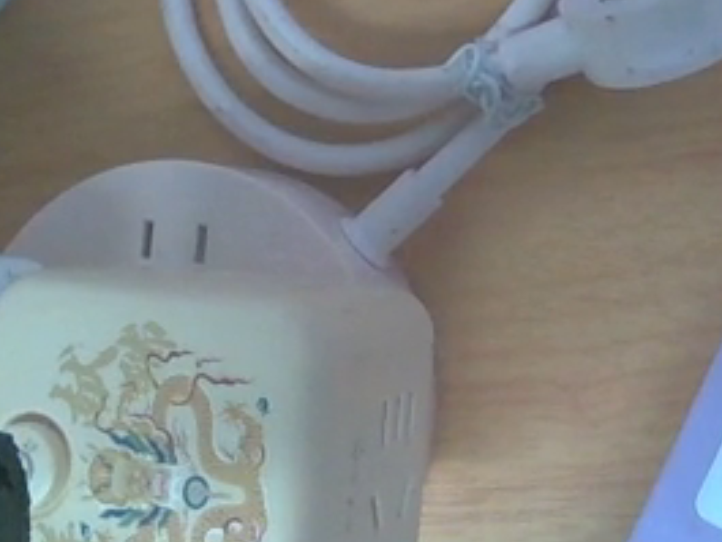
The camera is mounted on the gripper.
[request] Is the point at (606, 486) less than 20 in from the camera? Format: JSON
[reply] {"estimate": true}
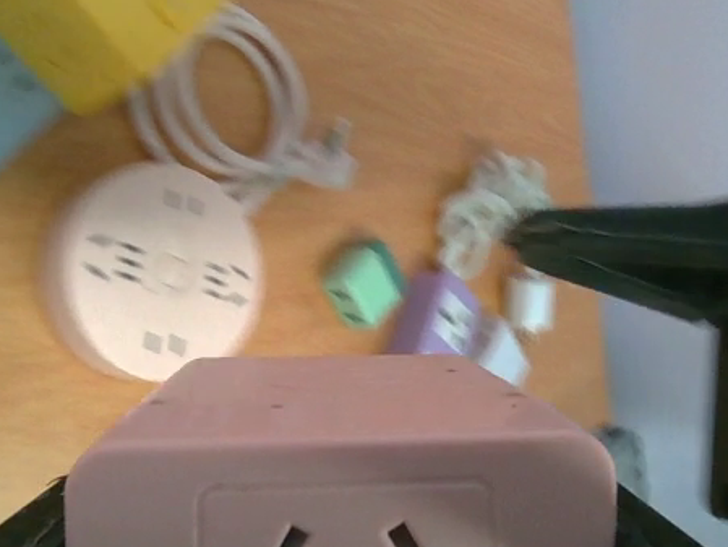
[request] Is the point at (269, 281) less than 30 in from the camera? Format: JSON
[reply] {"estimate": true}
